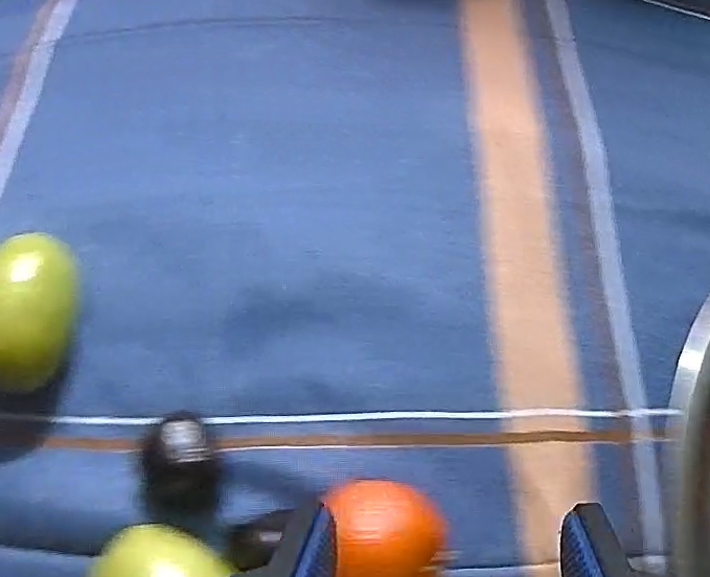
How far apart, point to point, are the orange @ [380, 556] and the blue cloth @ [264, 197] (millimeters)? ~131 millimeters
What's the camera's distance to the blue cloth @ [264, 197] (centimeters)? ~22.5 centimeters
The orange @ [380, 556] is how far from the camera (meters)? ~0.144 meters
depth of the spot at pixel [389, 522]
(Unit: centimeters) ~14.8 centimeters
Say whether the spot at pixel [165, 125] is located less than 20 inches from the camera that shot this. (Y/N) Y
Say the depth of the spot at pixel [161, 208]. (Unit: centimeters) ~22.3 centimeters
